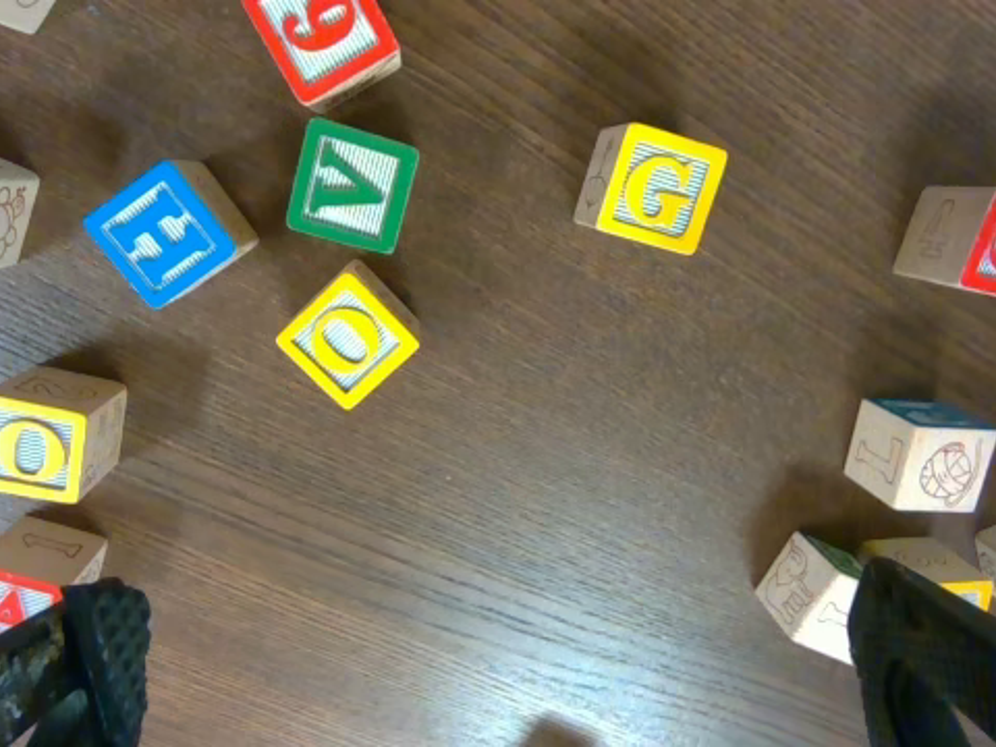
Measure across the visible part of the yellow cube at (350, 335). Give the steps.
True span ≈ 2.9 cm
Edge pixels: (316, 299), (388, 374)
Apparent span = √((388 - 316)² + (374 - 299)²) = 104 px
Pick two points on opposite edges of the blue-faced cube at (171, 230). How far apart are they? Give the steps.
True span ≈ 3.0 cm
Edge pixels: (136, 183), (207, 278)
Apparent span = √((207 - 136)² + (278 - 183)²) = 119 px
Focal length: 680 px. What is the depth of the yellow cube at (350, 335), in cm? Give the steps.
Distance = focal length × true span / apparent span = 680 × 2.9 / 104 = 19.0 cm
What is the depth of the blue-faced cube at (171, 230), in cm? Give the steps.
Distance = focal length × true span / apparent span = 680 × 3.0 / 119 = 17.1 cm
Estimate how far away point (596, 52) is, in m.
0.206
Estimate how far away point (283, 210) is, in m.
0.211
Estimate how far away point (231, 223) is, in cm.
19.1
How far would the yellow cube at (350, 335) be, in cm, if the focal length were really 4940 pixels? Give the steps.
Distance = focal length × true span / apparent span = 4940 × 2.9 / 104 = 137.8 cm
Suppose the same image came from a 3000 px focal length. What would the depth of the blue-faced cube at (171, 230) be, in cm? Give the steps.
Distance = focal length × true span / apparent span = 3000 × 3.0 / 119 = 75.6 cm
